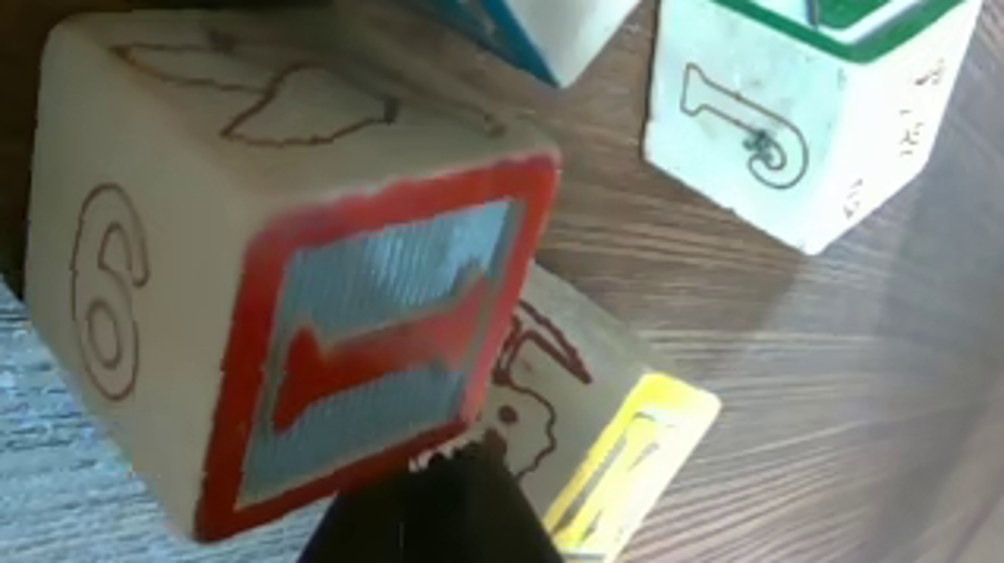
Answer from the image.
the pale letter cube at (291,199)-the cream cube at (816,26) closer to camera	the pale letter cube
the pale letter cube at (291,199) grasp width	4 cm
